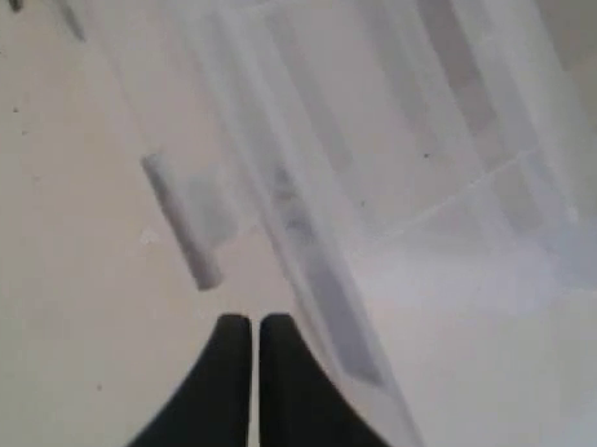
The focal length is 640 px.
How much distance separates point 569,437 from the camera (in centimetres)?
43.7

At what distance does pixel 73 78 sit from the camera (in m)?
0.268

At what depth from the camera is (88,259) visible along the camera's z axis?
0.269 meters

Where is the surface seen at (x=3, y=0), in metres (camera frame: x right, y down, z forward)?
(-0.121, -0.092, 0.254)

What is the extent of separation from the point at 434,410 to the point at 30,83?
0.877 ft

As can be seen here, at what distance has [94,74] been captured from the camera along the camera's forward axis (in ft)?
0.897

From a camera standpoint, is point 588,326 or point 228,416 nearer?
point 228,416

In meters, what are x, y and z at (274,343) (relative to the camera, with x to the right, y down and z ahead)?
(-0.004, 0.019, 0.104)

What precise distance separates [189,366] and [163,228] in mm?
64

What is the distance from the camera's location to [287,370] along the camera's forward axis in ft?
0.313

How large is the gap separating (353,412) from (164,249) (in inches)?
8.38

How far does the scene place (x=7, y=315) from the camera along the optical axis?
0.823 ft

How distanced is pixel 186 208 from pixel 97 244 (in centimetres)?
4.5

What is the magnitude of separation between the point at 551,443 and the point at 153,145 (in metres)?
0.318

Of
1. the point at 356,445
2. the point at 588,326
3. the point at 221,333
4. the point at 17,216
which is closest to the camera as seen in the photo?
the point at 356,445

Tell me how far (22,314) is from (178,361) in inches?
2.80

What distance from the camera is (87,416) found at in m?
0.267

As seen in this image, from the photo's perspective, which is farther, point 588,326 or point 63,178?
point 588,326

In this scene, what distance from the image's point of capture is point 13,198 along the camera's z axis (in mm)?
254

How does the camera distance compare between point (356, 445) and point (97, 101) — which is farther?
point (97, 101)

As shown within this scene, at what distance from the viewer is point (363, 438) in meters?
0.080

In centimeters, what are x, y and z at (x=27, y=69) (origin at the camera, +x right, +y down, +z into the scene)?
(-11.2, -6.4, 25.8)

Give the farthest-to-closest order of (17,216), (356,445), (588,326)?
(588,326) → (17,216) → (356,445)
